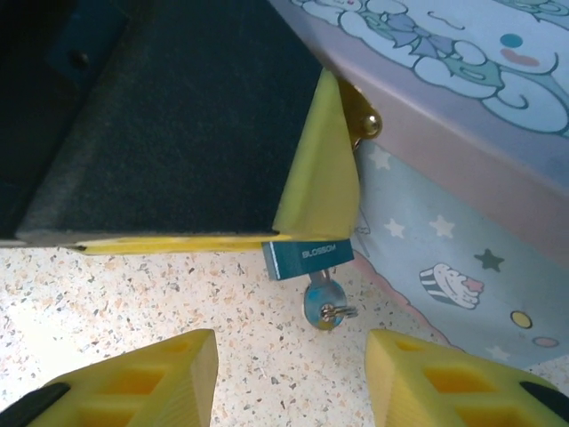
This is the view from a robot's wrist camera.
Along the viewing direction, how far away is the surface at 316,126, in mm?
It's roughly 67 millimetres from the lens.
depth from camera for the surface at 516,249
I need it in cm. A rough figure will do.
That's 8 centimetres.
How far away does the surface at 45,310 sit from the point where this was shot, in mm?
That's 179 millimetres.
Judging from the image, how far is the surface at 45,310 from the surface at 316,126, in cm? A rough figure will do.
Somewhere around 18 centimetres.
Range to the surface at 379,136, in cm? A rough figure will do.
I'd say 9 centimetres.
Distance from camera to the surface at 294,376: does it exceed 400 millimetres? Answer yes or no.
no
